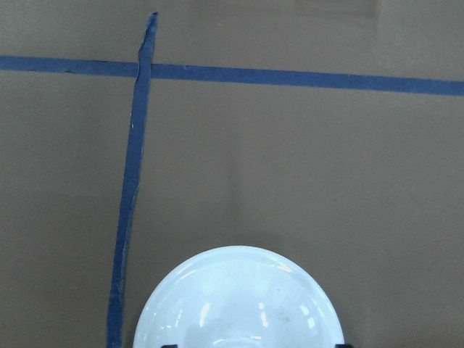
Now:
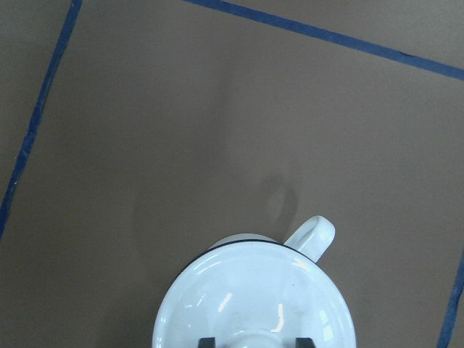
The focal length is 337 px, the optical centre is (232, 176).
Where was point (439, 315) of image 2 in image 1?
out of view
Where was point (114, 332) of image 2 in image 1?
out of view
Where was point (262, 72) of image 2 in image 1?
[440, 163]
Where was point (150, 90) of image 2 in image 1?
[283, 229]
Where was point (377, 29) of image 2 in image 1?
out of view
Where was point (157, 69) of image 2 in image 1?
[285, 194]
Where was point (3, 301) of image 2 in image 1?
out of view
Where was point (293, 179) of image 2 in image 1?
out of view
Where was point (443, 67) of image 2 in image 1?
out of view
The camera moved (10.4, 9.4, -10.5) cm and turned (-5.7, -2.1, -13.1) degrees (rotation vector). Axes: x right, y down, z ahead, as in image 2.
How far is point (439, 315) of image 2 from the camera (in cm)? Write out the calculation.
Match in image 1: out of view, so can't triangulate
Estimated depth ≈ 28.3 cm
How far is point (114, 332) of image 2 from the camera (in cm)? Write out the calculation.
Match in image 1: out of view, so can't triangulate
Estimated depth ≈ 28.8 cm
